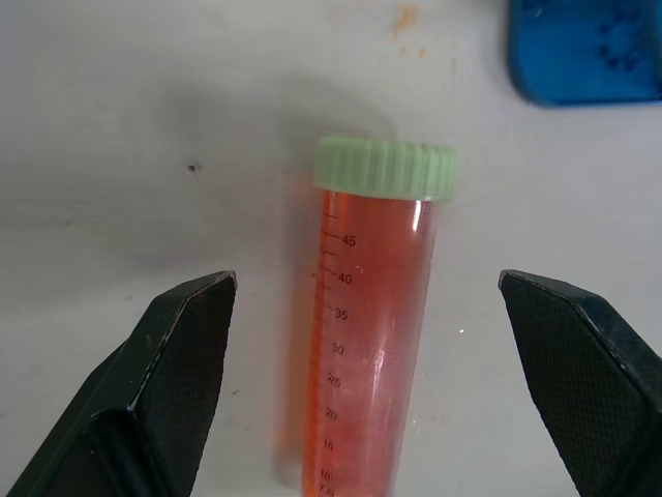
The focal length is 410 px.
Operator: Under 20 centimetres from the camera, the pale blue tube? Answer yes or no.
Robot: Not found
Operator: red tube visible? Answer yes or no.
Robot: Yes
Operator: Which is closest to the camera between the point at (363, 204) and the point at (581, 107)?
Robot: point at (363, 204)
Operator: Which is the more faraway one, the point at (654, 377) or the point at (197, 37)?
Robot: point at (197, 37)
